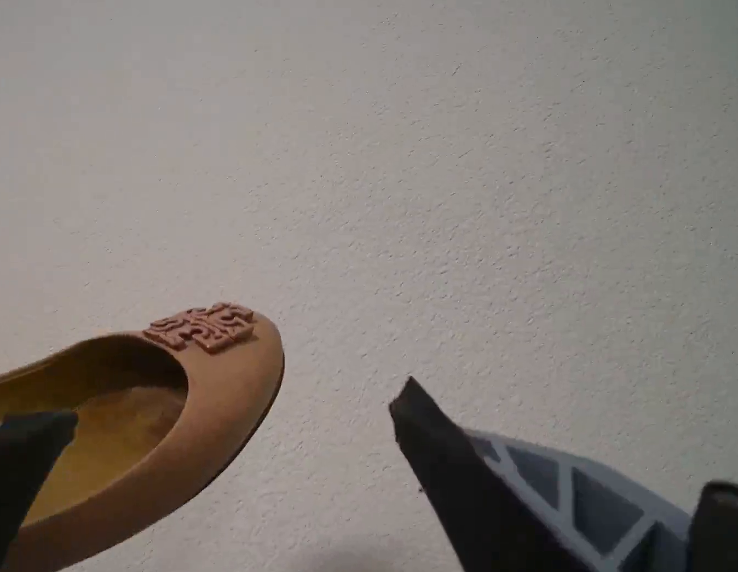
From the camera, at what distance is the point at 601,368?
1.191 feet

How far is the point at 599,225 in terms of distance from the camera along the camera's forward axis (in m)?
0.394

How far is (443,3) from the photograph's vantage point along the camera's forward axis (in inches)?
18.29

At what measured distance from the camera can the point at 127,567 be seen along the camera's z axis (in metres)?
0.327

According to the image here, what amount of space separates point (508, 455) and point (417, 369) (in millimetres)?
279

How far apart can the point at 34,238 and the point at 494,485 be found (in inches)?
17.85

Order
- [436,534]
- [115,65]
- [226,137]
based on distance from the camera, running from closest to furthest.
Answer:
1. [436,534]
2. [226,137]
3. [115,65]

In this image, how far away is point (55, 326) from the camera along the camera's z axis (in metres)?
0.384

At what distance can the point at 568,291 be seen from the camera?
0.380 metres

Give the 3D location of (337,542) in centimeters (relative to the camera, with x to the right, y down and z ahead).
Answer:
(-1.5, 16.2, 33.3)

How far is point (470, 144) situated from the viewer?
0.418 metres

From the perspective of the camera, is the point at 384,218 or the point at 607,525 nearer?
the point at 607,525

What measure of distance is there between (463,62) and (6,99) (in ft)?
1.458

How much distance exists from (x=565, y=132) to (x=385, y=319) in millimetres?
196

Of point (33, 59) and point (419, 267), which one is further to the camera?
point (33, 59)

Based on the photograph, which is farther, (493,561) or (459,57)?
(459,57)

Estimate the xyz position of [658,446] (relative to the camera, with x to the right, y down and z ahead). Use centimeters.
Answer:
(18.1, 9.9, 34.6)

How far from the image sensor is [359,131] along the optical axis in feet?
1.401

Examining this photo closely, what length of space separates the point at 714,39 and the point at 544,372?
32.2 centimetres

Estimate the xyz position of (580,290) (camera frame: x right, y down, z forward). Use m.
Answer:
(0.141, 0.003, 0.380)

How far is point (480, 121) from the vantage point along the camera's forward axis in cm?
42.5

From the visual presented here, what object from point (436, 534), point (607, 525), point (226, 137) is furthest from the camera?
point (226, 137)

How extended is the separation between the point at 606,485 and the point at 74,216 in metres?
0.449
